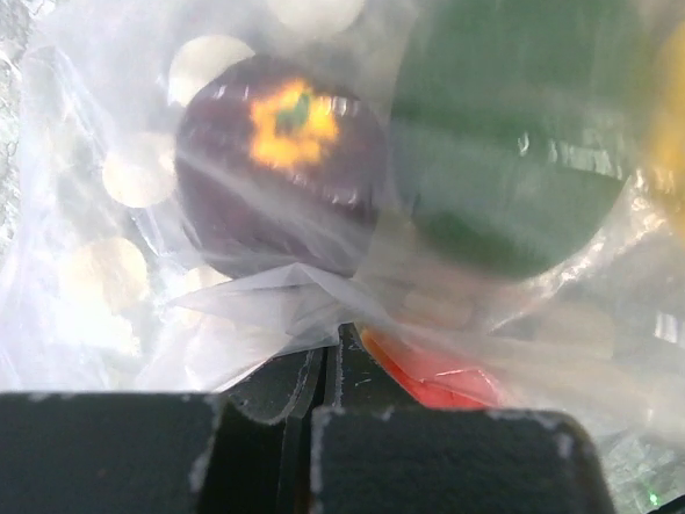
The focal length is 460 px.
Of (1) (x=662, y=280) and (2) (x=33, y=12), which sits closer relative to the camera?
(2) (x=33, y=12)

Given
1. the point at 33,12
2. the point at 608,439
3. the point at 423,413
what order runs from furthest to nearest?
the point at 608,439, the point at 33,12, the point at 423,413

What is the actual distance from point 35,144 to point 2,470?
0.617 ft

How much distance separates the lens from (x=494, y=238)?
0.18 metres

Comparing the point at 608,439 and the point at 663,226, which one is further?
the point at 608,439

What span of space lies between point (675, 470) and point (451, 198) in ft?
0.63

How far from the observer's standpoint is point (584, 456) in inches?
1.20

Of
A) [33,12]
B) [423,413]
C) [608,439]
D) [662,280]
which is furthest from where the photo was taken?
[608,439]

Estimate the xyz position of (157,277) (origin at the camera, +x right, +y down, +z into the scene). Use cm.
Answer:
(-8.3, 0.9, 20.4)

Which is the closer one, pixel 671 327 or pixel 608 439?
pixel 671 327

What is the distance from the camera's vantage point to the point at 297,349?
10.6cm

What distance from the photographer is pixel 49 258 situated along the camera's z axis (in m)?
0.20

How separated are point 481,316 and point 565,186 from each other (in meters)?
0.06

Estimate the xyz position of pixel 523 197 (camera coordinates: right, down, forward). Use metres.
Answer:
(0.067, -0.022, 0.168)

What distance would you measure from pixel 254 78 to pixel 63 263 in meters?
0.12

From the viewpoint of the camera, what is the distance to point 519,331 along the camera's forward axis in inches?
7.74

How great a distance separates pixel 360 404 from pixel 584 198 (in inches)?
5.31

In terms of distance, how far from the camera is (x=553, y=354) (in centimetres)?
19.9

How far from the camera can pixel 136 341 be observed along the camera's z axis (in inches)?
8.73

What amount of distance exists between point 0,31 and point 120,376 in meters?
0.16

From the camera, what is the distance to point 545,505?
1.12 inches

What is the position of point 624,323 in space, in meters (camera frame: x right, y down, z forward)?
(0.119, 0.028, 0.188)

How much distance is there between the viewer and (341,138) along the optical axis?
166 mm
